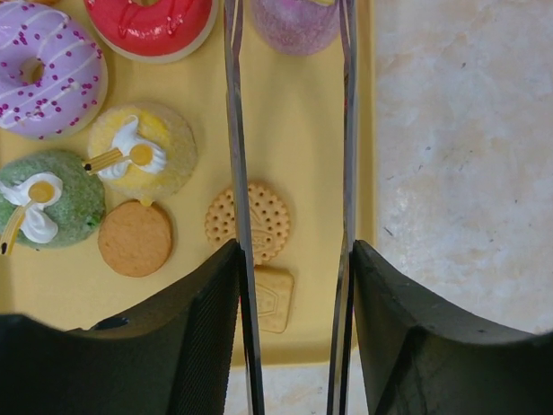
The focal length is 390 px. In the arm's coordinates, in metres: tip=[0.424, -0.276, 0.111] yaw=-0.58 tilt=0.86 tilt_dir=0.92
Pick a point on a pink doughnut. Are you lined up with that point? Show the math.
Pink doughnut: pixel (21, 37)
Spot straight below the gripper: (286, 232)
Gap right in the image ≈ -0.130 m
Gap up in the image ≈ 0.099 m
Image right, in the arm's axes = (cos(yaw), sin(yaw)) = (cos(-0.58), sin(-0.58)) = (0.836, -0.548)
Image up, in the arm's axes = (-sin(yaw), cos(yaw)) = (0.548, 0.836)
Move = gap right × image right + gap up × image up = -0.130 × (0.836, -0.548) + 0.099 × (0.548, 0.836) = (-0.054, 0.154) m
Target = tip + move = (0.424, -0.276) + (-0.054, 0.154) = (0.370, -0.122) m
Length of the move = √((-0.054)² + 0.154²) = 0.163 m
Lined up (within 0.02 m)? 0.163 ≥ 0.02, so no
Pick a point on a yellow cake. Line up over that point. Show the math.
Yellow cake: pixel (143, 149)
Spot straight below the gripper: (286, 232)
Gap right in the image ≈ -0.072 m
Gap up in the image ≈ 0.044 m
Image right, in the arm's axes = (cos(yaw), sin(yaw)) = (cos(-0.58), sin(-0.58)) = (0.836, -0.548)
Image up, in the arm's axes = (-sin(yaw), cos(yaw)) = (0.548, 0.836)
Move = gap right × image right + gap up × image up = -0.072 × (0.836, -0.548) + 0.044 × (0.548, 0.836) = (-0.036, 0.076) m
Target = tip + move = (0.424, -0.276) + (-0.036, 0.076) = (0.388, -0.200) m
Length of the move = √((-0.036)² + 0.076²) = 0.084 m
Lined up before the move (within 0.02 m)? 0.084 ≥ 0.02, so no
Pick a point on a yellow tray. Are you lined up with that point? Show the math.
Yellow tray: pixel (56, 285)
Spot straight below the gripper: (286, 232)
Gap right in the image ≈ -0.136 m
Gap up in the image ≈ -0.032 m
Image right, in the arm's axes = (cos(yaw), sin(yaw)) = (cos(-0.58), sin(-0.58)) = (0.836, -0.548)
Image up, in the arm's axes = (-sin(yaw), cos(yaw)) = (0.548, 0.836)
Move = gap right × image right + gap up × image up = -0.136 × (0.836, -0.548) + (-0.032) × (0.548, 0.836) = (-0.131, 0.048) m
Target = tip + move = (0.424, -0.276) + (-0.131, 0.048) = (0.293, -0.228) m
Length of the move = √((-0.131)² + 0.048²) = 0.140 m
Lined up (within 0.02 m)? 0.140 ≥ 0.02, so no
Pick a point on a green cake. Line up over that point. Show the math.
Green cake: pixel (74, 213)
Spot straight below the gripper: (286, 232)
Gap right in the image ≈ -0.112 m
Gap up in the image ≈ 0.012 m
Image right, in the arm's axes = (cos(yaw), sin(yaw)) = (cos(-0.58), sin(-0.58)) = (0.836, -0.548)
Image up, in the arm's axes = (-sin(yaw), cos(yaw)) = (0.548, 0.836)
Move = gap right × image right + gap up × image up = -0.112 × (0.836, -0.548) + 0.012 × (0.548, 0.836) = (-0.087, 0.071) m
Target = tip + move = (0.424, -0.276) + (-0.087, 0.071) = (0.337, -0.205) m
Length of the move = √((-0.087)² + 0.071²) = 0.112 m
Lined up before the move (within 0.02 m)? 0.112 ≥ 0.02, so no
